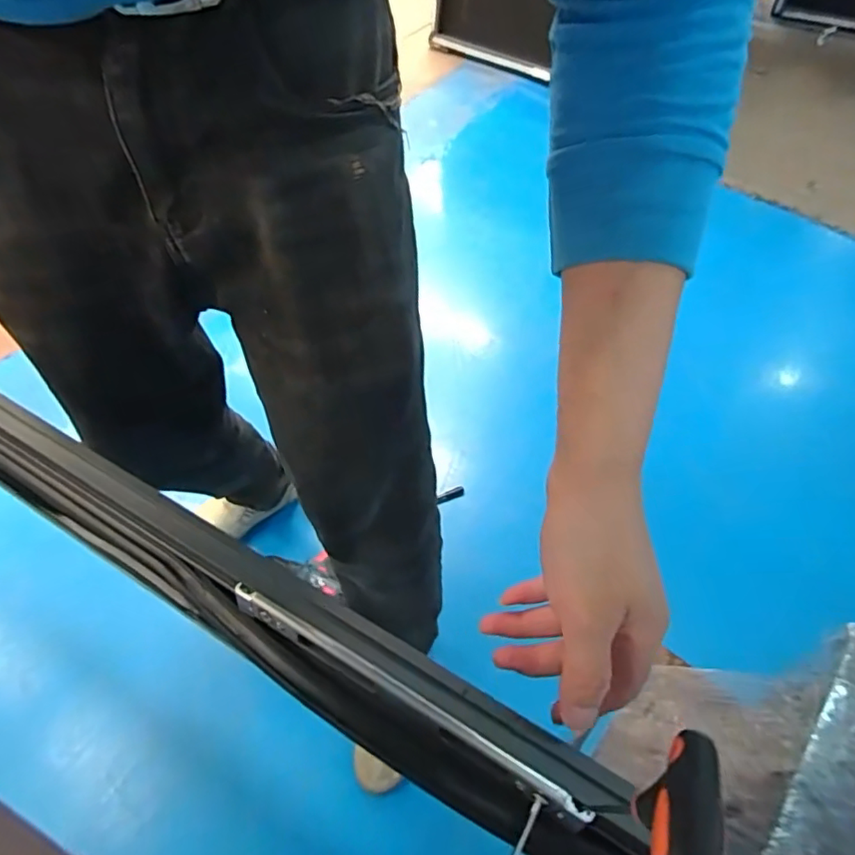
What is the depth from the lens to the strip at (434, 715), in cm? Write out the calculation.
Edge pixels: (233, 590), (593, 819)
Real span parallel to the image plane ~ 23.6 cm
Apparent span = sqrt((593 - 233)**2 + (819 - 590)**2) = 427 px
Focal length ~ 560 px
Depth = focal length * real span / apparent span = 560 * 23.6 / 427 = 31.0 cm
